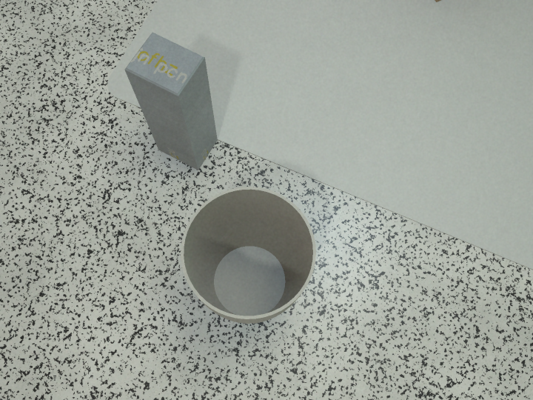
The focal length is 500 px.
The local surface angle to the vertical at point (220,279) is 90 deg.
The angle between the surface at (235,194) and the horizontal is 89 deg.
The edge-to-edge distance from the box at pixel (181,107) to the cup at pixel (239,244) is 48 millimeters.
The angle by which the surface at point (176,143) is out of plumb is 0 deg.
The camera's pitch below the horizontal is 71 deg.
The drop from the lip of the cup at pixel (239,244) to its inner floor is 78 millimeters.
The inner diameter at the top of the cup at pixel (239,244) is 57 millimeters.
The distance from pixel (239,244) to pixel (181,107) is 92 millimeters.
